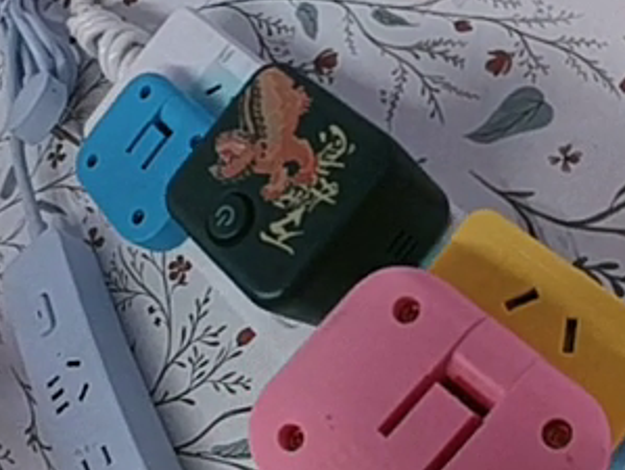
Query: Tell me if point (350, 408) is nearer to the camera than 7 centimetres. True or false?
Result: false
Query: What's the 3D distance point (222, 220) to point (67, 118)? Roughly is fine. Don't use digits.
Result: twenty-two centimetres
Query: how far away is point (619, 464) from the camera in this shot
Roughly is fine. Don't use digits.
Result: eighteen centimetres
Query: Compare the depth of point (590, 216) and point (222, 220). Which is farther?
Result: point (590, 216)
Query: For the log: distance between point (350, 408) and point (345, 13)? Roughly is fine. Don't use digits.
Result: twenty-one centimetres
